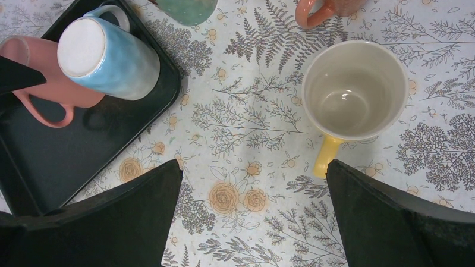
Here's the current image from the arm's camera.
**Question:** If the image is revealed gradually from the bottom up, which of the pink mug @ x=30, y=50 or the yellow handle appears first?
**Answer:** The yellow handle.

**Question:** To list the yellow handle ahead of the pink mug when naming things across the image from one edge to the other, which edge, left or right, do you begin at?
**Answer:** Right.

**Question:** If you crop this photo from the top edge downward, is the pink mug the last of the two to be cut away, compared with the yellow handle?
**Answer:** No.

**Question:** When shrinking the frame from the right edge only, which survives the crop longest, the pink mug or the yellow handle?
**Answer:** The pink mug.

